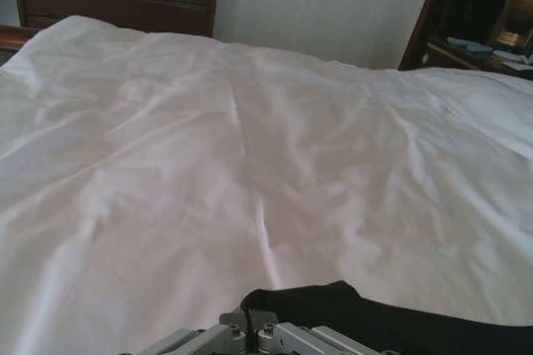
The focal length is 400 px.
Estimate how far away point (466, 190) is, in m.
0.626
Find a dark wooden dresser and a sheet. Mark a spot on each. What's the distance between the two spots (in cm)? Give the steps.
Dark wooden dresser: pixel (151, 5), depth ≈ 225.6 cm
Sheet: pixel (130, 179), depth ≈ 49.1 cm
Gap across the image ≈ 124.5 cm
Depth gap = 225.6 − 49.1 = 176.5 cm
Distance = √(gap across the image² + depth gap²) = √(124.5² + 176.5²) = 216.0 cm
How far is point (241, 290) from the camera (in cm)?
37.0
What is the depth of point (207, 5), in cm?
228.6
